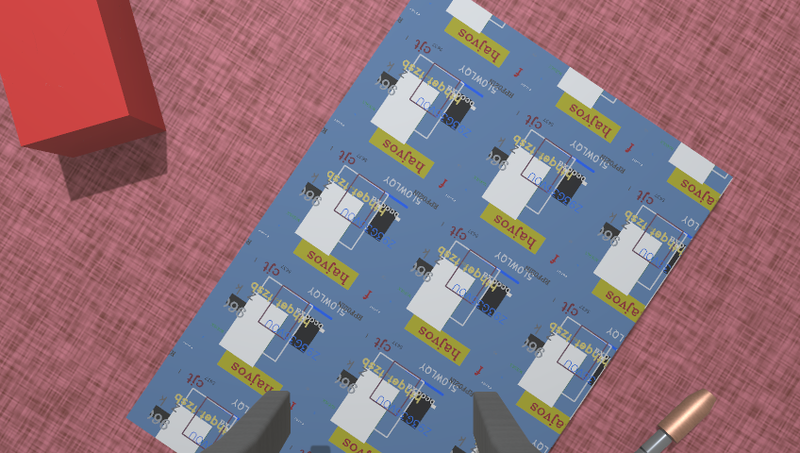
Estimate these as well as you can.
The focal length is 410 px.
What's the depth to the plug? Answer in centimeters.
18.2
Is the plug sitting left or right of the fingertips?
right
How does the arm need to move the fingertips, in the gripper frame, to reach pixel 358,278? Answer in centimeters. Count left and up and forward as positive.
[1.3, 3.9, 4.7]
